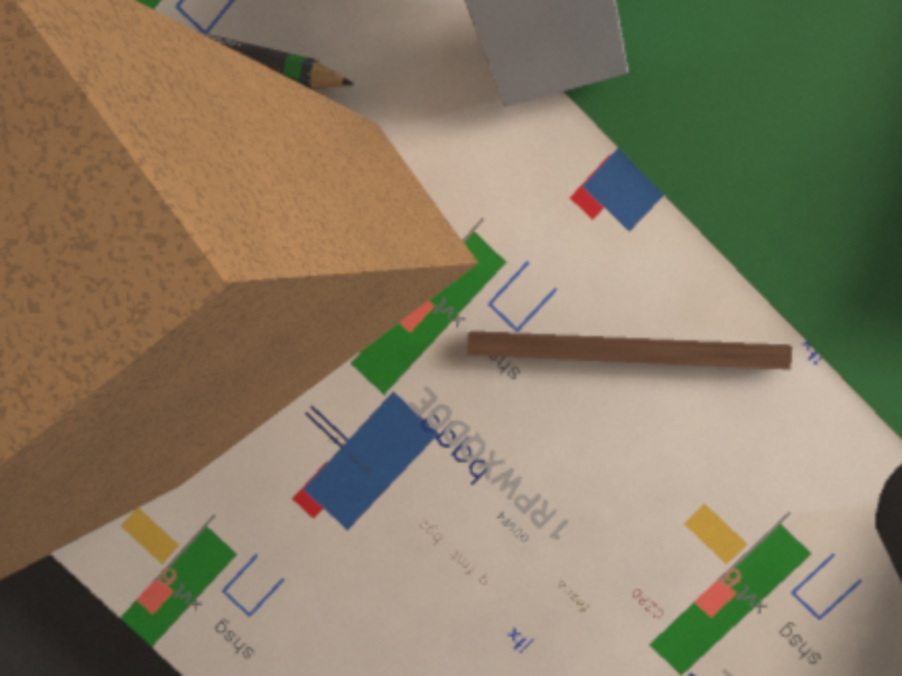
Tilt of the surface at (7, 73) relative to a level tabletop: 0 degrees
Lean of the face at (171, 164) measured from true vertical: 0 degrees
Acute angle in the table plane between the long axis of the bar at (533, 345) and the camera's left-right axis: 2 degrees
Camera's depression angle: 79 degrees
